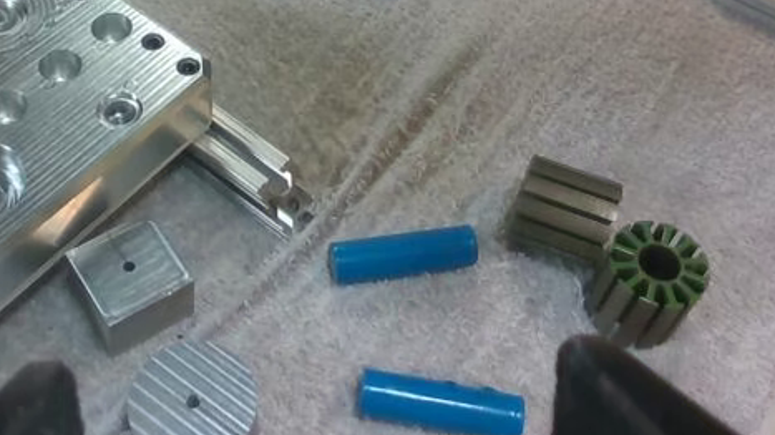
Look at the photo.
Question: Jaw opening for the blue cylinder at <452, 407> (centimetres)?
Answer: 2

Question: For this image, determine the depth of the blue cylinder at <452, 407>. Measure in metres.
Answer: 0.40

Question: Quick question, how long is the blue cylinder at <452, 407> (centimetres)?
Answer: 6

